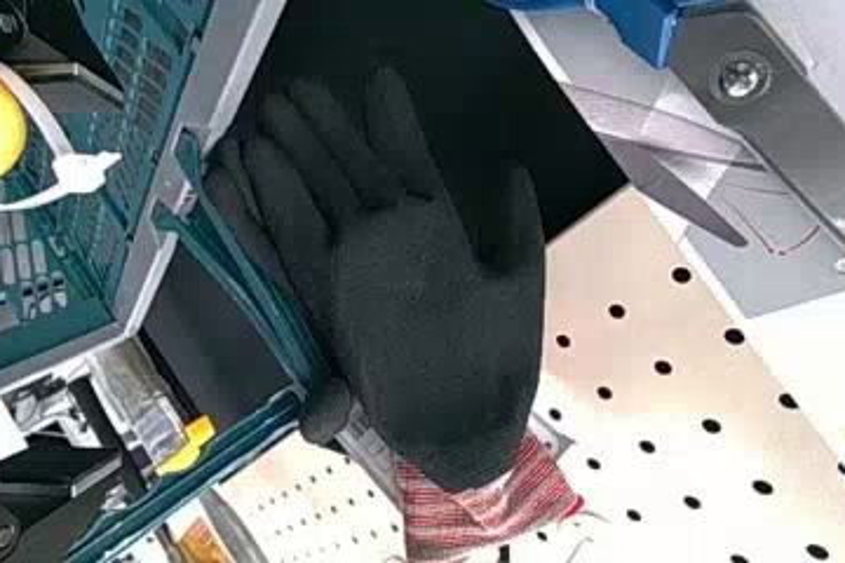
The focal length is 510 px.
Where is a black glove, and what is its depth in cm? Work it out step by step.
Location: (416, 282)
Edges: (295, 85), (529, 408)
Size in the image = sqrt((529 - 295)**2 + (408 - 85)**2) = 399 px
Actual size ~ 17.0 cm
Depth = focal length * actual size / size in the image = 510 * 17.0 / 399 = 21.7 cm
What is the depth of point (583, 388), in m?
0.24
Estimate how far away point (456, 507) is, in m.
0.21
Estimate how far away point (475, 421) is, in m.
0.20
